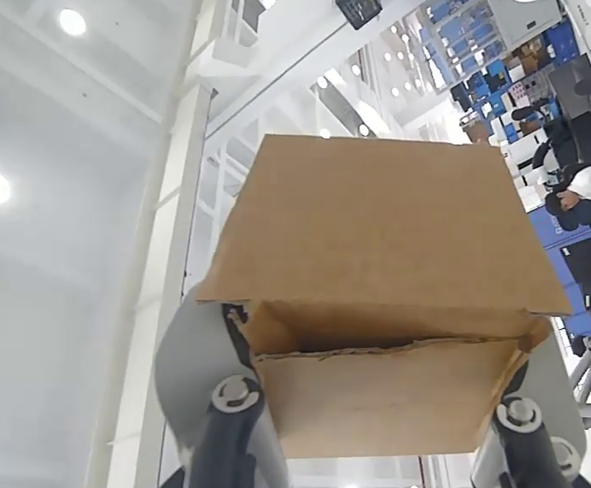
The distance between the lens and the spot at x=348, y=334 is 99mm.
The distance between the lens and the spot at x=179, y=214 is 6058mm.
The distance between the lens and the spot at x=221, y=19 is 7388mm.
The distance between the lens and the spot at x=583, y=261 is 2763mm.
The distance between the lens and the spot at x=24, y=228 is 5053mm.
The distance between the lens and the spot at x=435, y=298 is 90mm.
